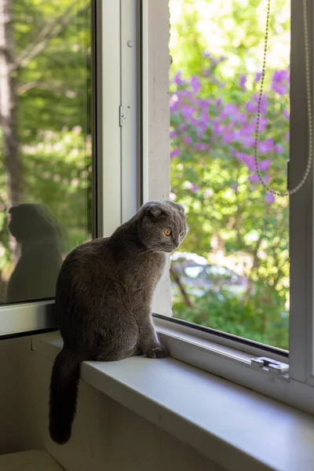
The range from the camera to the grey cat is 1.50 metres.
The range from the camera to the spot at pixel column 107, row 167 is 1.69 metres.
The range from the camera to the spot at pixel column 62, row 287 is 1.55 metres.
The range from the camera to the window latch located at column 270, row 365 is 1.31 metres.
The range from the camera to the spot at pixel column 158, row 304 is 1.73 metres.
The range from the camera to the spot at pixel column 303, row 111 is 1.22 metres.
